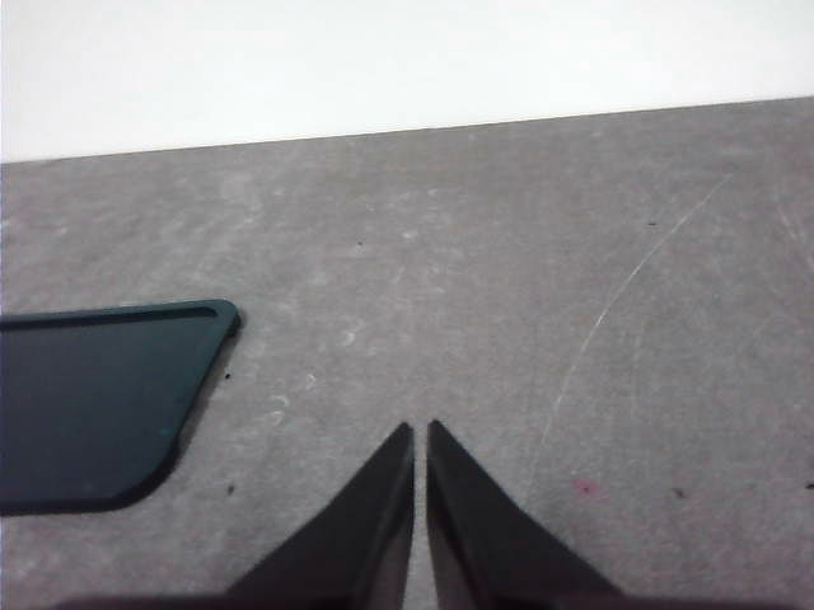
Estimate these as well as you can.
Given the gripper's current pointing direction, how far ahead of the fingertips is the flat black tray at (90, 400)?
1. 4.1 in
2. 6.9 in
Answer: 2. 6.9 in
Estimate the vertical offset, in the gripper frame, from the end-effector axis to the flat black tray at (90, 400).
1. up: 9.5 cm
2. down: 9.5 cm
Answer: 2. down: 9.5 cm
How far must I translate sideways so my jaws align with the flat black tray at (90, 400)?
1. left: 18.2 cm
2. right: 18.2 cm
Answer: 1. left: 18.2 cm
